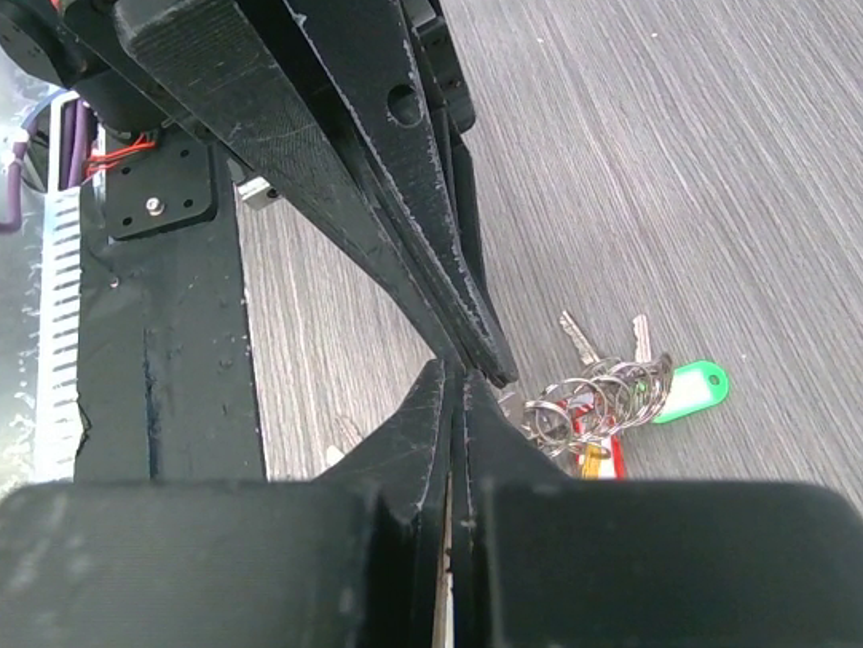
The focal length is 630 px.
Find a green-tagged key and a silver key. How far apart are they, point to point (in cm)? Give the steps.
Green-tagged key: at (701, 383), depth ≈ 30.4 cm
Silver key: at (591, 356), depth ≈ 31.9 cm
Difference in the image plane ≈ 5.2 cm
Depth difference = 31.9 - 30.4 = 1.5 cm
Straight-line distance = sqrt(difference in the image plane^2 + depth difference^2) = sqrt(5.2^2 + 1.5^2) = 5.4 cm
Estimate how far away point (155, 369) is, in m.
0.349
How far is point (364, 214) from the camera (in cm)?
14.8
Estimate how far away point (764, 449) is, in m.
0.291
